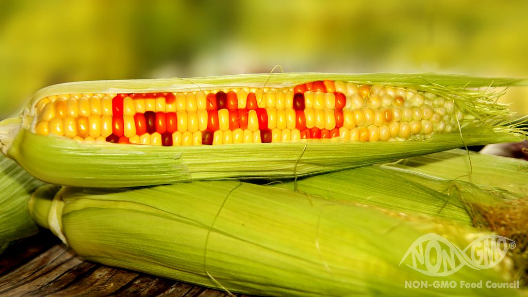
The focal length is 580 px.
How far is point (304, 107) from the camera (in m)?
0.27
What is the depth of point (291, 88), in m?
0.27
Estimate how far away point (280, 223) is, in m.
0.23
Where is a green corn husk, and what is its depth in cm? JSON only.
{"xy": [253, 240], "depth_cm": 23.2}
